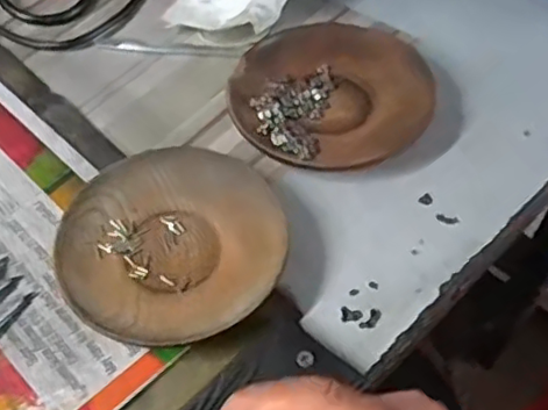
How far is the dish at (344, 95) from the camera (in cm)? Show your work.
Opposite edges: (227, 95), (435, 95)
True span ≈ 12.3 cm
Apparent span = 435 − 227 = 208 px
Focal length ≈ 680 px
Distance = focal length × true span ÷ apparent span = 680 × 12.3 ÷ 208 = 40.2 cm
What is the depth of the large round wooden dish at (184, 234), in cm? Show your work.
Opposite edges: (53, 246), (287, 246)
True span ≈ 12.0 cm
Apparent span = 287 − 53 = 234 px
Distance = focal length × true span ÷ apparent span = 680 × 12.0 ÷ 234 = 34.9 cm
